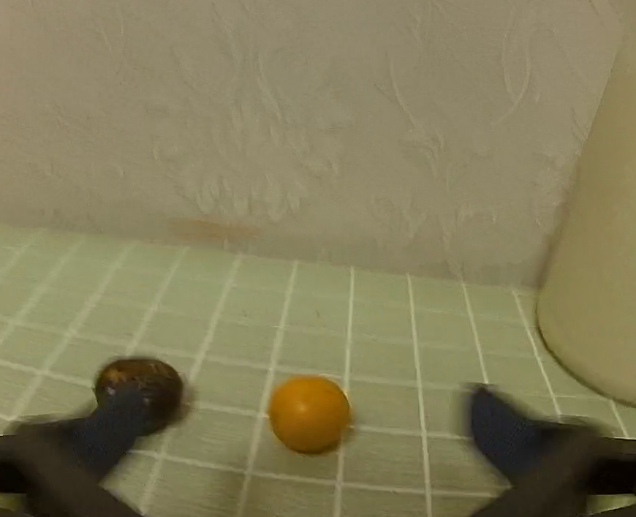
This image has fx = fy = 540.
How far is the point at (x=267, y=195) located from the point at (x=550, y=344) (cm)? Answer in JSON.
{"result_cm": 21.1}
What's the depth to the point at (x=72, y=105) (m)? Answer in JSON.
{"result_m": 0.354}
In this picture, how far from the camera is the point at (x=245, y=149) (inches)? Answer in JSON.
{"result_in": 14.3}
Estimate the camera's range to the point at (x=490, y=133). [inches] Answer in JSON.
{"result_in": 13.5}
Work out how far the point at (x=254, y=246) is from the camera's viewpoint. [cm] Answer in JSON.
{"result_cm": 39.5}
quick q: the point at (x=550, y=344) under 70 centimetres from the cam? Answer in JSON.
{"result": true}
